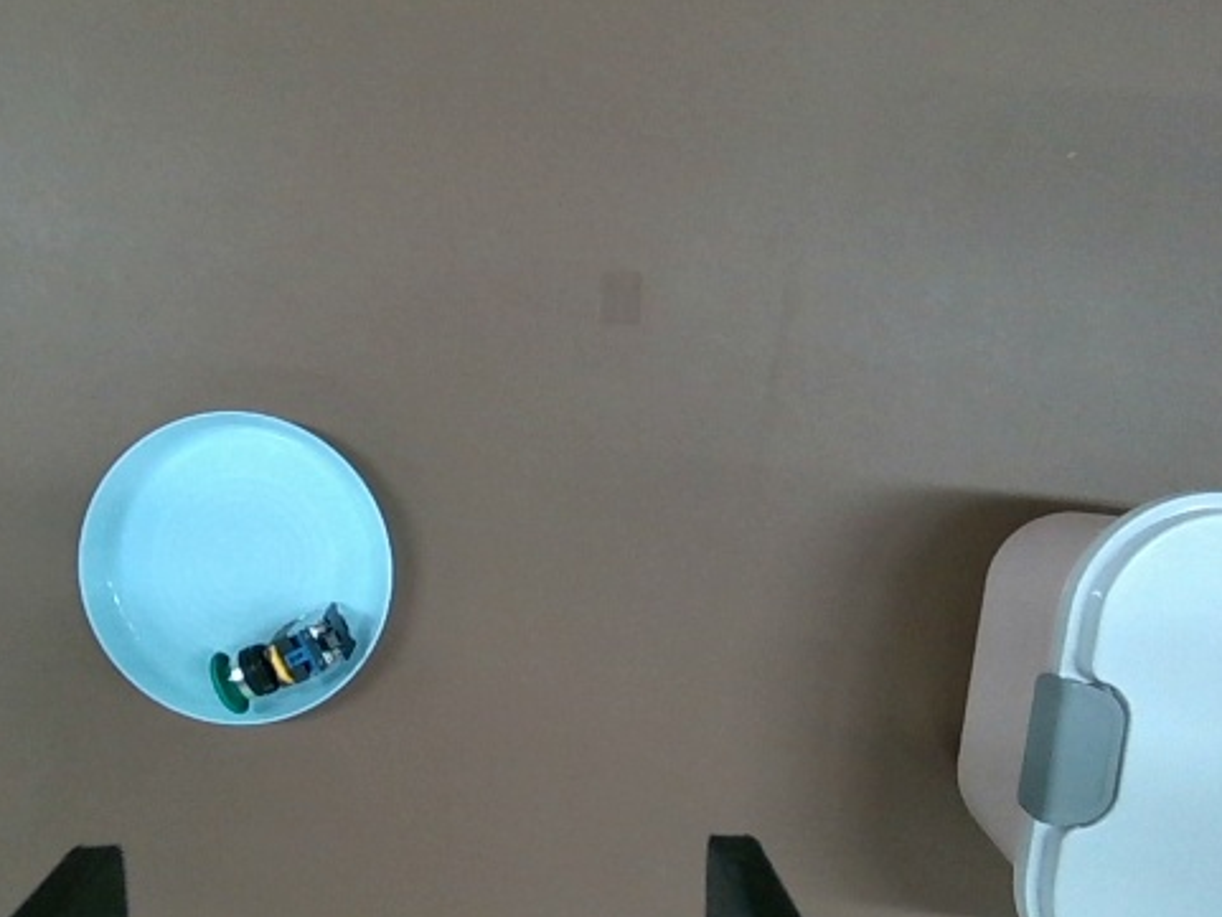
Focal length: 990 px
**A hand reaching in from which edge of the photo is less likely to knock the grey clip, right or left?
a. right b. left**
b

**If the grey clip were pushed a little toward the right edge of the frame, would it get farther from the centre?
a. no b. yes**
b

